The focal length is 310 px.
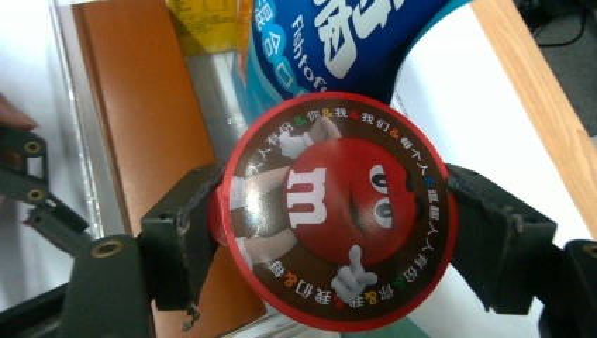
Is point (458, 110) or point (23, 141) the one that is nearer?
point (23, 141)

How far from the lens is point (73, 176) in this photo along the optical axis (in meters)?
0.193

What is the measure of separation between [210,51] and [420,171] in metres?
0.195

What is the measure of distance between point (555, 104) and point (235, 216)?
0.391 meters

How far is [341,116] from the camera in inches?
3.40

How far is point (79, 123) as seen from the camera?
0.132 metres

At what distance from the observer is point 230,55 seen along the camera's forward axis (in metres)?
0.239

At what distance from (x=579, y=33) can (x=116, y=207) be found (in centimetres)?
186.8

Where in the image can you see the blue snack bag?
[352,48]

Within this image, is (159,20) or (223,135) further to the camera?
(223,135)

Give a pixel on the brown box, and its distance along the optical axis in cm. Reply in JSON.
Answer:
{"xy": [140, 127], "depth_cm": 15.0}

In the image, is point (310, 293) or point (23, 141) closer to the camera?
point (310, 293)

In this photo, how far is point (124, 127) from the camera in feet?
0.489

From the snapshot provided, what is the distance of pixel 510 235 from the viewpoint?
0.218 feet

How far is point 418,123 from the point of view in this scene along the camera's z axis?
10.18 inches

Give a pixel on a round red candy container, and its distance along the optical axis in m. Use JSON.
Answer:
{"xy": [338, 211], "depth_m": 0.082}

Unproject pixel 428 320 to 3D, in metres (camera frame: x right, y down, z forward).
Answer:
(0.091, 0.106, 0.213)

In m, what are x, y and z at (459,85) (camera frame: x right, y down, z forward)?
(0.148, -0.076, 0.279)

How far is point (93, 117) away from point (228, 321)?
0.123m

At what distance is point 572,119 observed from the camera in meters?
0.326
